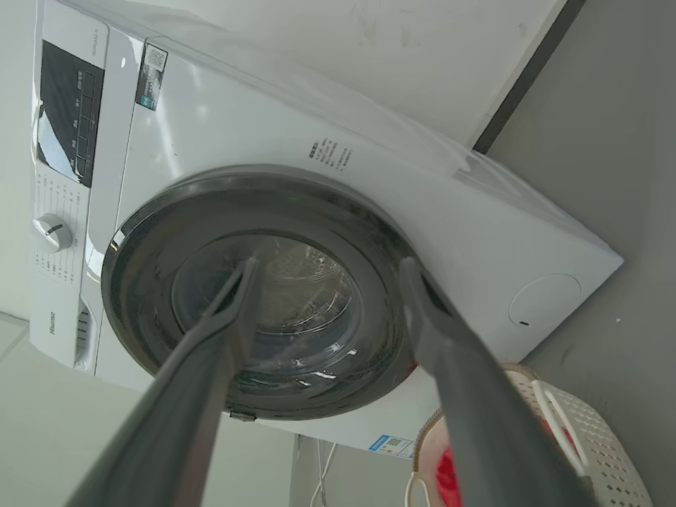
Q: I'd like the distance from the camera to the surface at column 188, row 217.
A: 0.41 meters.
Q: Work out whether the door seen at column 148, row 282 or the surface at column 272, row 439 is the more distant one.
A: The surface at column 272, row 439.
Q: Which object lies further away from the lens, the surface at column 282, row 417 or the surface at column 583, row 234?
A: The surface at column 282, row 417.
